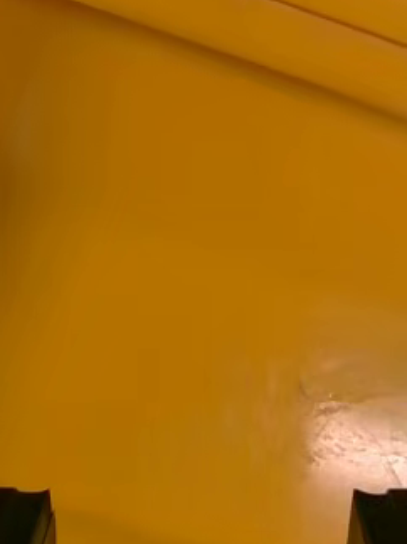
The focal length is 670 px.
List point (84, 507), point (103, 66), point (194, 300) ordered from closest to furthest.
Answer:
point (103, 66) < point (194, 300) < point (84, 507)

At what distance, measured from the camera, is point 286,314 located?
0.859ft

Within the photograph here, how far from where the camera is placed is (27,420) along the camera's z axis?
11.63 inches

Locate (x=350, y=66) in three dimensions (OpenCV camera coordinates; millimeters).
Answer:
(35, -48, 152)

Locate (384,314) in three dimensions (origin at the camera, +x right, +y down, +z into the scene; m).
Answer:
(0.070, 0.016, 0.259)

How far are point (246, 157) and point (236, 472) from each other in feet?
0.475

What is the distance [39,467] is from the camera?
1.010ft

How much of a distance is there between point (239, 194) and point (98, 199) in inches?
2.04

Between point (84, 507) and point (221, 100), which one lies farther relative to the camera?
point (84, 507)

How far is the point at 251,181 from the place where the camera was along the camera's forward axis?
0.236 meters

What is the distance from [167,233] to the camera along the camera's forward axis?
0.813 ft

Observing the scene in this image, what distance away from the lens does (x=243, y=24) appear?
0.485 ft

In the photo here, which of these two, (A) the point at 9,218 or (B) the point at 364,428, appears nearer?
(A) the point at 9,218

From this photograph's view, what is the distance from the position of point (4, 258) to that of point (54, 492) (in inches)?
4.71

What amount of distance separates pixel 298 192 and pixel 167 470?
14.2 cm

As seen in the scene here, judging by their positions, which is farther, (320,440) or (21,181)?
(320,440)

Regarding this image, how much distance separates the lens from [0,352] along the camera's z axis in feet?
0.915

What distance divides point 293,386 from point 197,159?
0.104 metres

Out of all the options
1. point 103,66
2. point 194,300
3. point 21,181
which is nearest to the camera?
point 103,66

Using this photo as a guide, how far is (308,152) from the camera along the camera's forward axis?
23.0 cm

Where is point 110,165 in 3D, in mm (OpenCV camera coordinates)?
(-34, -38, 236)

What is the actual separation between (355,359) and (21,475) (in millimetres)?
159

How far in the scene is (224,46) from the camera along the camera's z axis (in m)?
0.152
